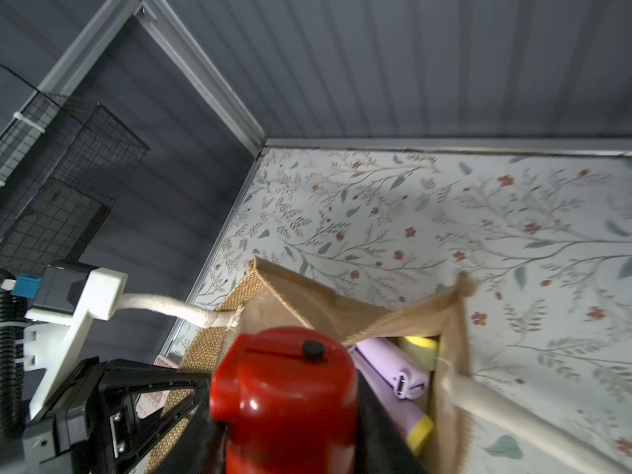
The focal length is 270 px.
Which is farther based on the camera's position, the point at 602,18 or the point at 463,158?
the point at 463,158

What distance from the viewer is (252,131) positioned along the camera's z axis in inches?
27.86

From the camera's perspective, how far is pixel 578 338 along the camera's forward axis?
0.317 m

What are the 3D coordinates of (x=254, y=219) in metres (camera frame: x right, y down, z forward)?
(-0.144, -0.038, 0.599)

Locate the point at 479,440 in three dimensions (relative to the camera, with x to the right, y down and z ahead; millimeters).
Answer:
(179, 210, 314)

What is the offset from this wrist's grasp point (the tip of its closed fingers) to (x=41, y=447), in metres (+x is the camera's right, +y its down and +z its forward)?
(-0.151, 0.064, 0.046)

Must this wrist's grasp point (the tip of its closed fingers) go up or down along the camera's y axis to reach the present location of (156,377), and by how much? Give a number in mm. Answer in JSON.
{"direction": "down", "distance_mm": 53}

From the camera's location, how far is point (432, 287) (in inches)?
15.54

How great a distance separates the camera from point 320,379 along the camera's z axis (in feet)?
0.227

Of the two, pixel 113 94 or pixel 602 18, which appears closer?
pixel 602 18

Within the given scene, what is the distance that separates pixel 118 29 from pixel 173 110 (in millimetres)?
150

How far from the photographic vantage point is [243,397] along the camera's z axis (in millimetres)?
66

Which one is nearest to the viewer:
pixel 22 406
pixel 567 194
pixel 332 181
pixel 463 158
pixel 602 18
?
pixel 22 406

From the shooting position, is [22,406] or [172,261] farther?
[172,261]

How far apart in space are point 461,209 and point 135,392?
446 mm

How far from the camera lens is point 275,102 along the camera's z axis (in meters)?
0.599

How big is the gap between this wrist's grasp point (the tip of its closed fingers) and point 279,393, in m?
0.033

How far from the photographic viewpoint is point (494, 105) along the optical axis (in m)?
0.408

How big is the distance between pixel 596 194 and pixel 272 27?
509 mm

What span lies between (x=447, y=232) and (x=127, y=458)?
43.2 cm

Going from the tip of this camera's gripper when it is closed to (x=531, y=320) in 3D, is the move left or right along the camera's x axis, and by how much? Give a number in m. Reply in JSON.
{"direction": "right", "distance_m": 0.260}

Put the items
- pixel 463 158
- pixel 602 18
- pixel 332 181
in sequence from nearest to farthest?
pixel 602 18, pixel 463 158, pixel 332 181

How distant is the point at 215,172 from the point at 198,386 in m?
0.549

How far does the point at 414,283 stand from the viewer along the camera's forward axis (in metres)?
0.407

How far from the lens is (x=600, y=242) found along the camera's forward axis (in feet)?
1.124

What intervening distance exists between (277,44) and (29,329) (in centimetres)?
49.4

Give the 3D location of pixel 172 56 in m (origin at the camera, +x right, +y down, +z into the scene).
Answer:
(-0.302, -0.353, 0.528)
